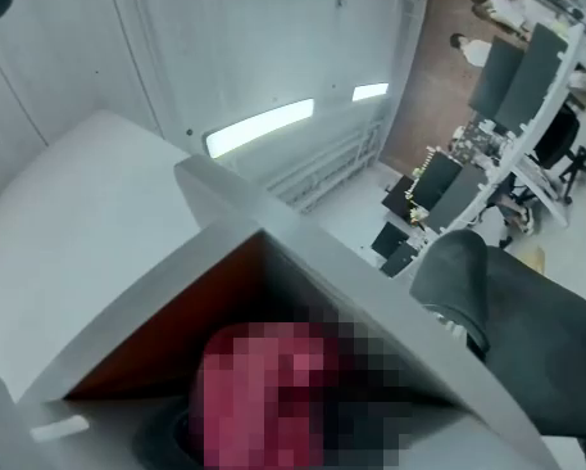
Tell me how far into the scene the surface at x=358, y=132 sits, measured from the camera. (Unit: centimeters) 393.8
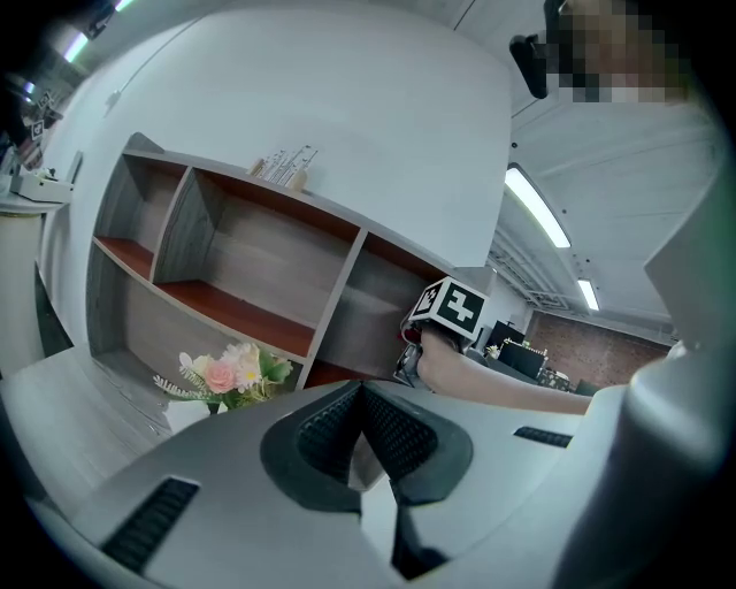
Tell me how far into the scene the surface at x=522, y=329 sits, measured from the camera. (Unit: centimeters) 406.0
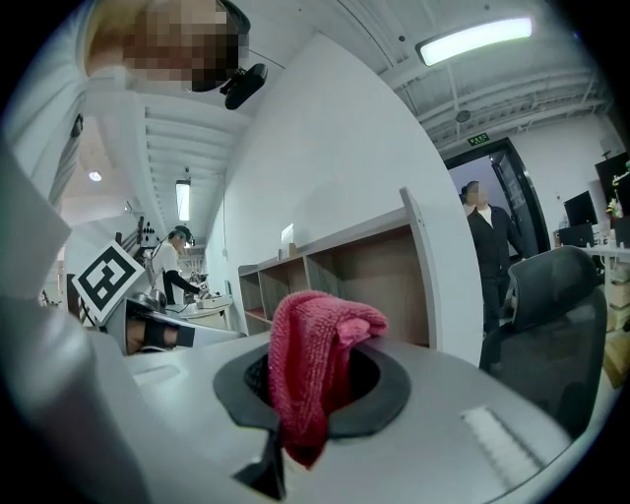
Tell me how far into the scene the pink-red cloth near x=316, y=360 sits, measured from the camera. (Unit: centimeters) 6.7
